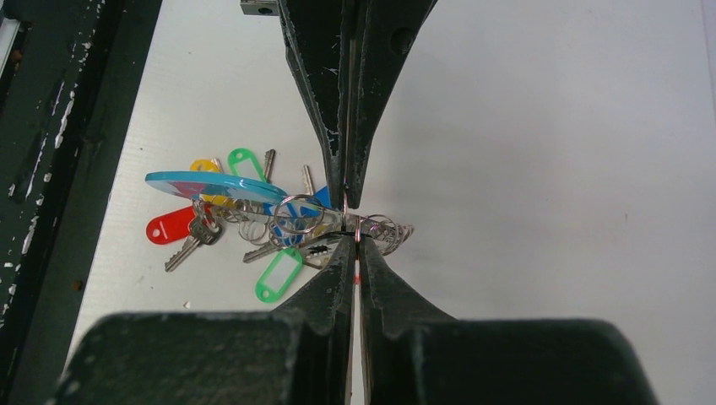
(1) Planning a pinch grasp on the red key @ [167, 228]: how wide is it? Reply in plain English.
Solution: Best guess: 2.2 cm.
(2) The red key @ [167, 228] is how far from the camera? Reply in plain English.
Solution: The camera is 28.3 cm from the red key @ [167, 228].
